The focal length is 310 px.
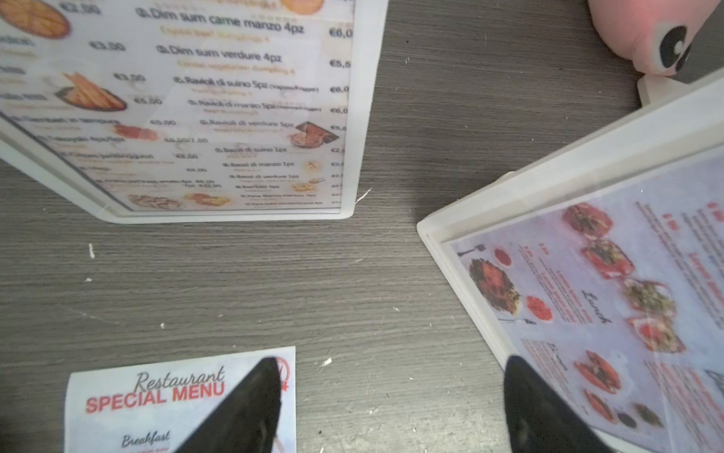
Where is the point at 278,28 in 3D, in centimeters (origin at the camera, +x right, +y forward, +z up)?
(-2.6, 9.7, 5.9)

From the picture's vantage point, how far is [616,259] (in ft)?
0.423

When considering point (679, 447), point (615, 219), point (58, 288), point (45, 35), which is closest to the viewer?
point (45, 35)

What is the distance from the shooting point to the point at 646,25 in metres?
0.236

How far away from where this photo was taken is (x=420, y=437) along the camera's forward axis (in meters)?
0.241

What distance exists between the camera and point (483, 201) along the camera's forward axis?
17.2cm

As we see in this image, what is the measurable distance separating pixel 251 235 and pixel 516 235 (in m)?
0.181

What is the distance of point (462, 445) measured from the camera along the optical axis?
9.61 inches

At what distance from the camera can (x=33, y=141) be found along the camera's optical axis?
143mm

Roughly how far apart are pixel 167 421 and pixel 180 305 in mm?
68

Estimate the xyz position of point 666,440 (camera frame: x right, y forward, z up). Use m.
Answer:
(0.157, 0.158, -0.103)

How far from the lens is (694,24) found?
0.230 meters

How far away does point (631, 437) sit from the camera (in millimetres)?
176

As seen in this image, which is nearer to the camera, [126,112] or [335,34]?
[335,34]

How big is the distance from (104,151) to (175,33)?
8.6 centimetres

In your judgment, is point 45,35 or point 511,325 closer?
point 45,35

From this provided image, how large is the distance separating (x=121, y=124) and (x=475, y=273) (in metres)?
0.204

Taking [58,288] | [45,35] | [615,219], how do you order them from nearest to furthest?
[45,35] < [615,219] < [58,288]

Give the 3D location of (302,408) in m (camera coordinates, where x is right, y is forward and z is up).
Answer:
(-0.040, 0.234, -0.118)

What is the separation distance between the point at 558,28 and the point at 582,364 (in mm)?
291

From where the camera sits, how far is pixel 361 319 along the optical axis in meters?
0.243

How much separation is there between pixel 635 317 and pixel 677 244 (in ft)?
0.145

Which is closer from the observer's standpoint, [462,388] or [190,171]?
[190,171]
